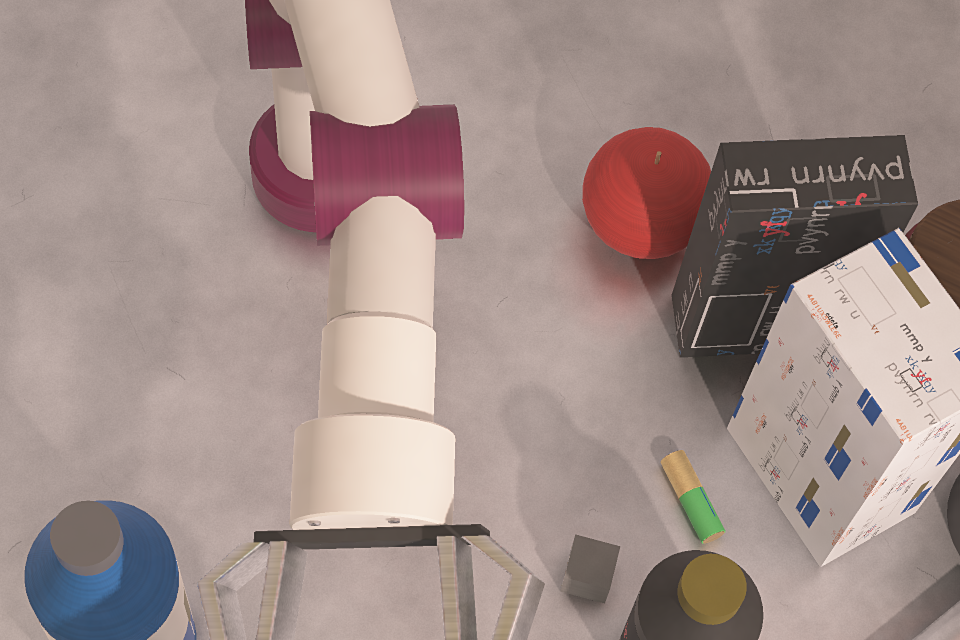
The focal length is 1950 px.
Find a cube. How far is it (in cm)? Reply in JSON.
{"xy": [590, 568], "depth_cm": 100.3}
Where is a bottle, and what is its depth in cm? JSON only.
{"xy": [107, 576], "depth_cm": 85.6}
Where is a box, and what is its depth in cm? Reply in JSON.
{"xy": [781, 230], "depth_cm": 95.1}
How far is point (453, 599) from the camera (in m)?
0.777
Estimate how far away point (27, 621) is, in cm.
100.1
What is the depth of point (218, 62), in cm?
115.0
